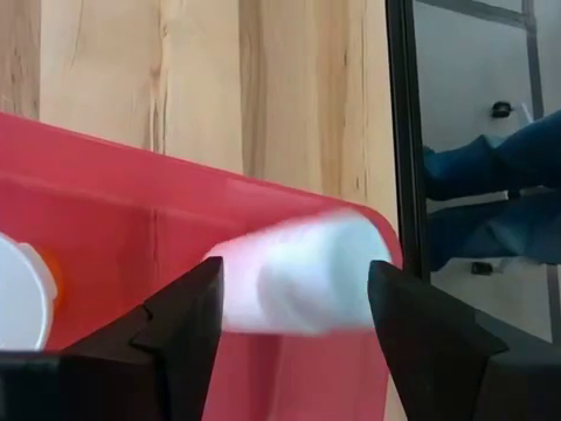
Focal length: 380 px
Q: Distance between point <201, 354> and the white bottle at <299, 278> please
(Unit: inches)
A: 1.7 inches
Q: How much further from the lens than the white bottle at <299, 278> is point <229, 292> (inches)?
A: 0.9 inches
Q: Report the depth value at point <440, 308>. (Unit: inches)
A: 3.0 inches
